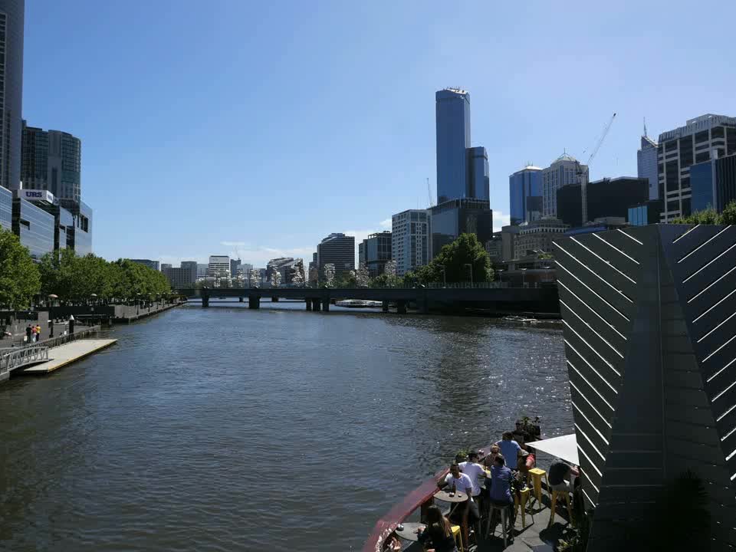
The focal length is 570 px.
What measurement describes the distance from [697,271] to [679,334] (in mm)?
979

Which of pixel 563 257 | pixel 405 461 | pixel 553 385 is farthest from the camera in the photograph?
pixel 553 385

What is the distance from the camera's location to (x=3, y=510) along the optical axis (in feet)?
50.3

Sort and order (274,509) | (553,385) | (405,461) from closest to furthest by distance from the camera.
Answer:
1. (274,509)
2. (405,461)
3. (553,385)

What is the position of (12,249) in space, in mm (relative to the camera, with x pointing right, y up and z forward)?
(-39526, 2931, 61618)

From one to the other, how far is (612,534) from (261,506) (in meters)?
9.97

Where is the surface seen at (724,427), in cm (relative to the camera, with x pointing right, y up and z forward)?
(524, -223, 863)

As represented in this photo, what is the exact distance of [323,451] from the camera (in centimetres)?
2132

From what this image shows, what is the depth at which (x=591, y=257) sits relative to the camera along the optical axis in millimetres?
9567

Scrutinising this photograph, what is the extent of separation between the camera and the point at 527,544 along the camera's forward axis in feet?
37.3

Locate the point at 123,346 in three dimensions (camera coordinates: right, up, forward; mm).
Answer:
(-25650, -7347, 58491)

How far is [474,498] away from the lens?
1202cm

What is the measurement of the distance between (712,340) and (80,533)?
47.9 feet

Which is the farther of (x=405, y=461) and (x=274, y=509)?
(x=405, y=461)

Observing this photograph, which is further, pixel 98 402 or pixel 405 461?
pixel 98 402

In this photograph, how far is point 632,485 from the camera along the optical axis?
8934 mm

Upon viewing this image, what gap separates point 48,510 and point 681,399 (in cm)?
1580

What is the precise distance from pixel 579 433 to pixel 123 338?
6661 centimetres

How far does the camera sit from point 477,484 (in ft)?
41.1

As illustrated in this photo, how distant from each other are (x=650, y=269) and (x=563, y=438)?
7461mm

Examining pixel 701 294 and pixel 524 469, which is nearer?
pixel 701 294

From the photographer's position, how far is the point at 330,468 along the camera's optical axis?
19.3 meters

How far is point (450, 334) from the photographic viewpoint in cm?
7588
